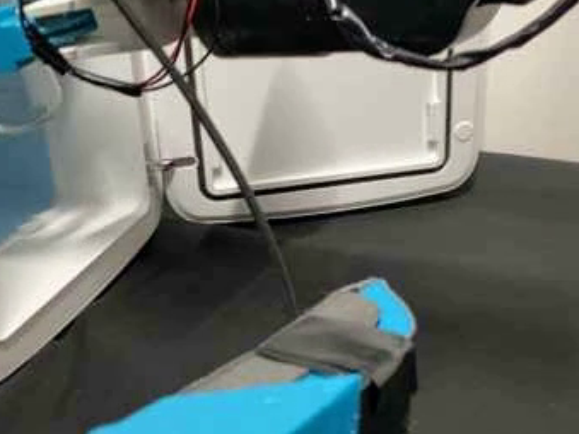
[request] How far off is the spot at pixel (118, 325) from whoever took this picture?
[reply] Around 48 cm.
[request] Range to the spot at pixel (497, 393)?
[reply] Around 40 cm.
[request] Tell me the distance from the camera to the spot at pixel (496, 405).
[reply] Around 39 cm.
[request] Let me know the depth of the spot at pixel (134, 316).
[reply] Around 49 cm.
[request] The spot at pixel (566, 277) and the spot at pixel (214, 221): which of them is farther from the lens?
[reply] The spot at pixel (214, 221).
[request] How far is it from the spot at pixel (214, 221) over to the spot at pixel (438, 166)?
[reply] Around 19 cm.
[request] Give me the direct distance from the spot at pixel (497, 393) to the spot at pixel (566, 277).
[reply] Around 15 cm.
